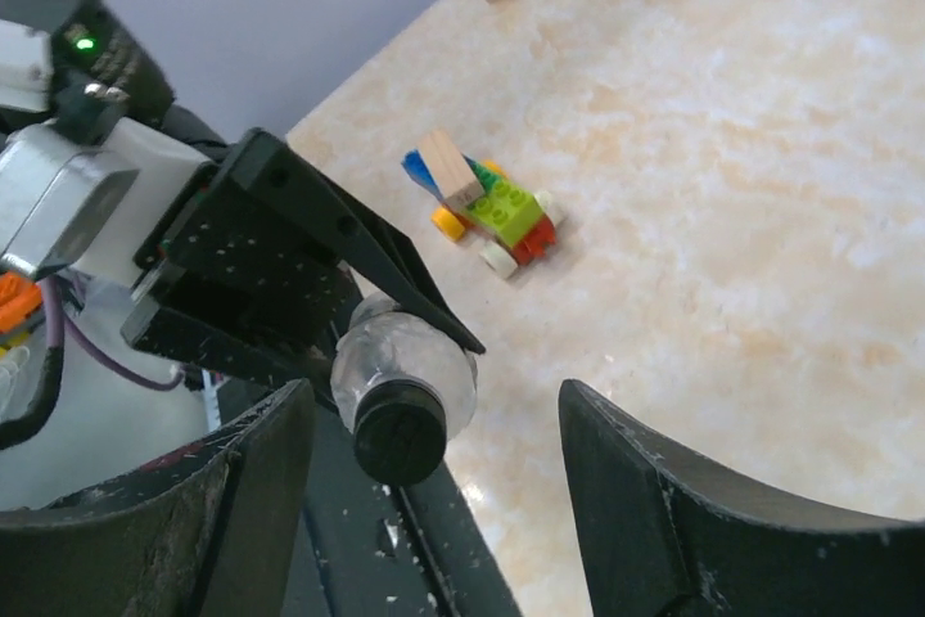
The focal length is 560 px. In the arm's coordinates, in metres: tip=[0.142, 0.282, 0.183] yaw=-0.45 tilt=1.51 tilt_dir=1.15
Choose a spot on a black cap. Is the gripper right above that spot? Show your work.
Black cap: pixel (401, 436)
Going straight down, the gripper lands at: (606, 536)
Gap right in the picture ~ -0.023 m
Gap up in the picture ~ 0.000 m
Picture right, in the arm's axes = (cos(yaw), sin(yaw)) = (cos(-0.45), sin(-0.45)) = (0.900, -0.435)
Picture up, in the arm's axes = (-sin(yaw), cos(yaw)) = (0.435, 0.900)
Move = gap right * picture right + gap up * picture up = -0.023 * (0.900, -0.435) + 0.000 * (0.435, 0.900) = (-0.021, 0.010) m
New position = tip + move = (0.142, 0.282) + (-0.021, 0.010) = (0.121, 0.292) m
Length of the move = sqrt((-0.021)**2 + 0.010**2) = 0.023 m
Lined up (within 0.02 m)? 0.023 >= 0.02, so no
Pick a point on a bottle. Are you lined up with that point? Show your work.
Bottle: pixel (405, 373)
Going straight down, the gripper lands at: (606, 536)
Gap right in the picture ~ -0.026 m
Gap up in the picture ~ 0.025 m
Picture right, in the arm's axes = (cos(yaw), sin(yaw)) = (cos(-0.45), sin(-0.45)) = (0.900, -0.435)
Picture up, in the arm's axes = (-sin(yaw), cos(yaw)) = (0.435, 0.900)
Move = gap right * picture right + gap up * picture up = -0.026 * (0.900, -0.435) + 0.025 * (0.435, 0.900) = (-0.013, 0.034) m
New position = tip + move = (0.142, 0.282) + (-0.013, 0.034) = (0.129, 0.316) m
Length of the move = sqrt((-0.013)**2 + 0.034**2) = 0.036 m
Lined up (within 0.02 m)? 0.036 >= 0.02, so no
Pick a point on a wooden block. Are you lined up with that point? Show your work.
Wooden block: pixel (461, 189)
Going straight down, the gripper lands at: (606, 536)
Gap right in the picture ~ -0.039 m
Gap up in the picture ~ 0.199 m
Picture right, in the arm's axes = (cos(yaw), sin(yaw)) = (cos(-0.45), sin(-0.45)) = (0.900, -0.435)
Picture up, in the arm's axes = (-sin(yaw), cos(yaw)) = (0.435, 0.900)
Move = gap right * picture right + gap up * picture up = -0.039 * (0.900, -0.435) + 0.199 * (0.435, 0.900) = (0.051, 0.196) m
New position = tip + move = (0.142, 0.282) + (0.051, 0.196) = (0.193, 0.478) m
Length of the move = sqrt(0.051**2 + 0.196**2) = 0.203 m
Lined up (within 0.02 m)? 0.203 >= 0.02, so no
